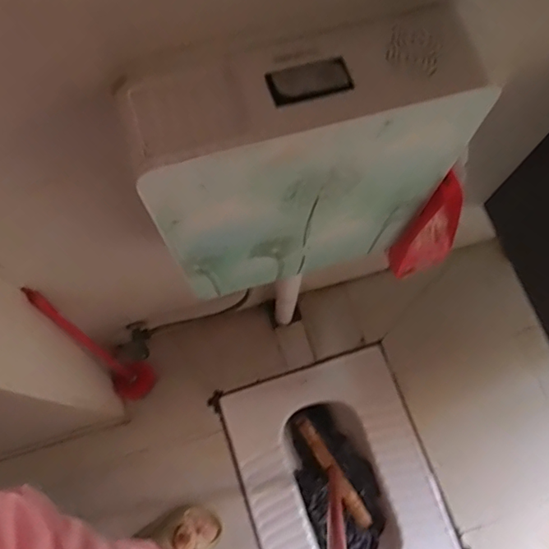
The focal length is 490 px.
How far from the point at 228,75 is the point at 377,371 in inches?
39.66

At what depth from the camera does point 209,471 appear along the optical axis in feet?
4.016

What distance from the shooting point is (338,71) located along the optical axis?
0.472 meters

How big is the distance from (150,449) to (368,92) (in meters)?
1.069

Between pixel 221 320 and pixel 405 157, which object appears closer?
pixel 405 157

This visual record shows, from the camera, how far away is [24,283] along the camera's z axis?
81.4 centimetres

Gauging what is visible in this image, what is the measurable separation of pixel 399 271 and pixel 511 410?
641 mm

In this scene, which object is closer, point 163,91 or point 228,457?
point 163,91

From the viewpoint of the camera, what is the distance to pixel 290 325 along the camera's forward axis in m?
1.346

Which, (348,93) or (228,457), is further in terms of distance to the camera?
(228,457)

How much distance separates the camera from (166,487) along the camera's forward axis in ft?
4.003

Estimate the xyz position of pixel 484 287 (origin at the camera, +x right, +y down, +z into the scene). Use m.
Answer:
(0.592, 0.036, 1.387)

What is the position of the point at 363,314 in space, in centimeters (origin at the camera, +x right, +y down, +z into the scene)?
(24.1, 10.8, 133.3)

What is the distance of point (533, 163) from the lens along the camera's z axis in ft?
2.970

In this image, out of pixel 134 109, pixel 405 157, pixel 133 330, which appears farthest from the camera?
pixel 133 330

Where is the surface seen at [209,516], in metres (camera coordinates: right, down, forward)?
(-0.153, 0.573, 1.174)

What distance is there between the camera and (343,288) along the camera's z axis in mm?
1350

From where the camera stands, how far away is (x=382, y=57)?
481 millimetres

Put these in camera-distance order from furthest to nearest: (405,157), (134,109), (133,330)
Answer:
1. (133,330)
2. (405,157)
3. (134,109)

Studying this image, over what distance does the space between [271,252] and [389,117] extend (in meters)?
0.273

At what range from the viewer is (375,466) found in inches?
48.49

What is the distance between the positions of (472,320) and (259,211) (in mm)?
1016

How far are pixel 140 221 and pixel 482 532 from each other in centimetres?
107.1
